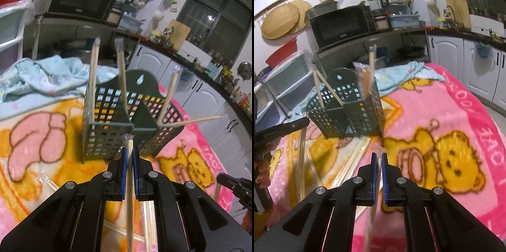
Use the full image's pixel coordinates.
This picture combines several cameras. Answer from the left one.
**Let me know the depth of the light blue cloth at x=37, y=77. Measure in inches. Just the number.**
10.2

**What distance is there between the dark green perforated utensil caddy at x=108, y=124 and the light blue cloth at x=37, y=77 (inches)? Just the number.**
11.8

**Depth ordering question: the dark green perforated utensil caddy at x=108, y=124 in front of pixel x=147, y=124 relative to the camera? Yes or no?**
Yes

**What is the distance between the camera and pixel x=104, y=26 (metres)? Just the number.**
0.600

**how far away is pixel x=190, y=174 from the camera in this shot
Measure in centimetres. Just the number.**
27.8

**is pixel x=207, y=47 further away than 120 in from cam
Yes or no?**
No

